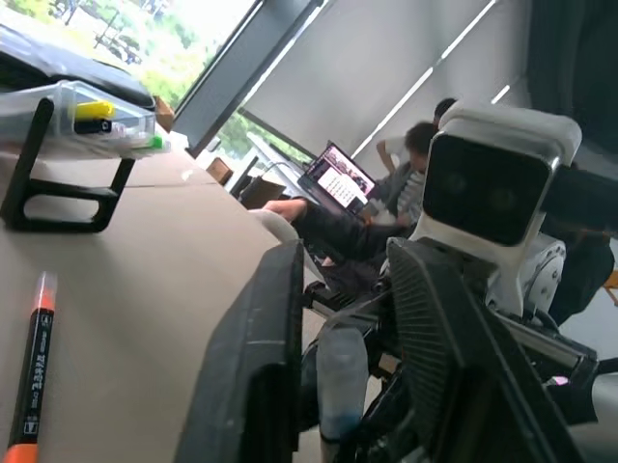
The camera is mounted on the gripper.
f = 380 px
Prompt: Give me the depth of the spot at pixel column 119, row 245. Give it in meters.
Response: 0.343

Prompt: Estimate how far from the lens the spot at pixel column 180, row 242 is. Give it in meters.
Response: 0.417

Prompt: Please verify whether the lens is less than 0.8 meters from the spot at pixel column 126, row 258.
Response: yes

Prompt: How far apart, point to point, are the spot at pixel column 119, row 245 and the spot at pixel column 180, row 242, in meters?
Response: 0.080

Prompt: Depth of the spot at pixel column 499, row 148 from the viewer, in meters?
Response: 0.130

